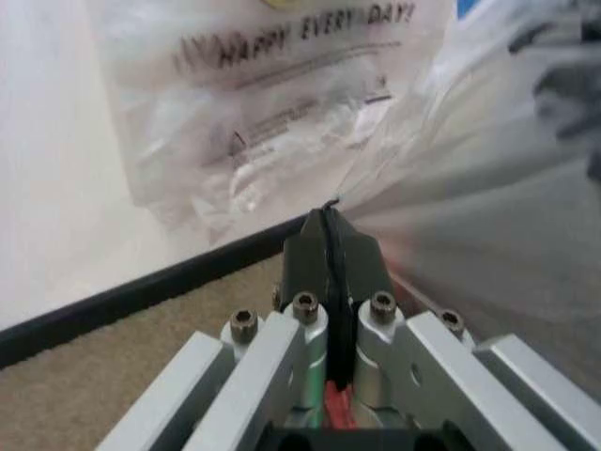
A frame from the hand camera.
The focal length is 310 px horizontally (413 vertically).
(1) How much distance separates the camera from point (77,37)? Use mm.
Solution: Roughly 245 millimetres.
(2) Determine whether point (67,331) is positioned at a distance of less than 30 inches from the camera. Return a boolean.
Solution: True
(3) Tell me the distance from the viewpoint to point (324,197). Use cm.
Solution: Roughly 52.5 centimetres.
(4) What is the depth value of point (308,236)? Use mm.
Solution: Roughly 123 millimetres.
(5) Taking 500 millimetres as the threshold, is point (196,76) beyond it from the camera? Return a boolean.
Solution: False
